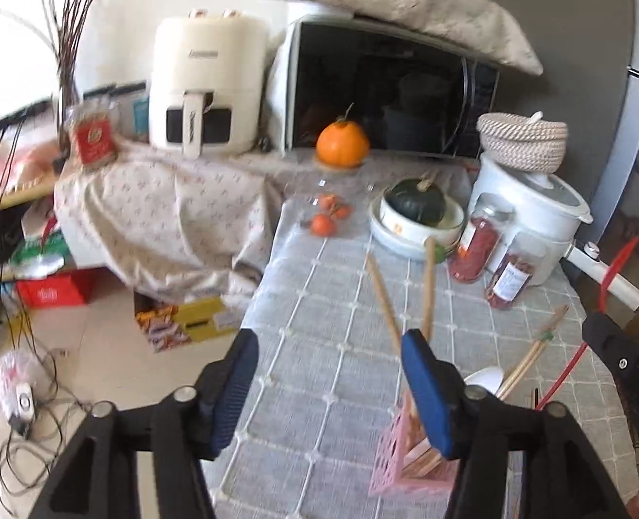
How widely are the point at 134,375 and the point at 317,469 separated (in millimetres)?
561

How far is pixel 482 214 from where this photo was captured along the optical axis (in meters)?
0.385

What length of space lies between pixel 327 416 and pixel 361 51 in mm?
537

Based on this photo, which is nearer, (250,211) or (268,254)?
(250,211)

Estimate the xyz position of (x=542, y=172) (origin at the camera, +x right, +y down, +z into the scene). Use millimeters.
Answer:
(374, -147, 381)

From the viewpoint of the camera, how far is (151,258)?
554mm

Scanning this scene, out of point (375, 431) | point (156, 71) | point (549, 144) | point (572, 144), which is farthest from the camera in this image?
point (572, 144)

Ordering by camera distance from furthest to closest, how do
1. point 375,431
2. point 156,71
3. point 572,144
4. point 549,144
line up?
1. point 572,144
2. point 156,71
3. point 549,144
4. point 375,431

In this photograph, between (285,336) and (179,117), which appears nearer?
(285,336)

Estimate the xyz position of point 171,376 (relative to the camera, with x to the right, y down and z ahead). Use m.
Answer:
(-0.346, 0.271, 0.592)

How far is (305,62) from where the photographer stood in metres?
0.410

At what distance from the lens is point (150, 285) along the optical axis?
1.822ft

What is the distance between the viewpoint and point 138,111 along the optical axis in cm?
48.4

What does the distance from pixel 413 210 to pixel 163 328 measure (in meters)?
0.572

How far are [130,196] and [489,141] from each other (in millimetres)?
649

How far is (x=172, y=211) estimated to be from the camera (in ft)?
1.671

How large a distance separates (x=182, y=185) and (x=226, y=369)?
49.7cm

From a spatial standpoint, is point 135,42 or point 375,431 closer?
point 375,431

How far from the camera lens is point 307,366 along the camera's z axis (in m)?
0.321

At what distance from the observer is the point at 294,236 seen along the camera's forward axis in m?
0.512

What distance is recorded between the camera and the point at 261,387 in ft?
0.971

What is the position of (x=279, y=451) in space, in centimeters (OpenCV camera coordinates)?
(-4.0, 18.4, 24.1)

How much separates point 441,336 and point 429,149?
0.411m
